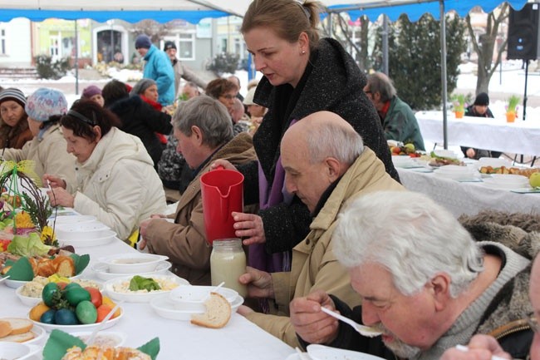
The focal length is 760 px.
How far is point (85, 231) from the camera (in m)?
3.424
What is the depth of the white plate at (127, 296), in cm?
236.3
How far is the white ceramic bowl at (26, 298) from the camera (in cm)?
232.2
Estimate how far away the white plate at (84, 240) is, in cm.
333.2
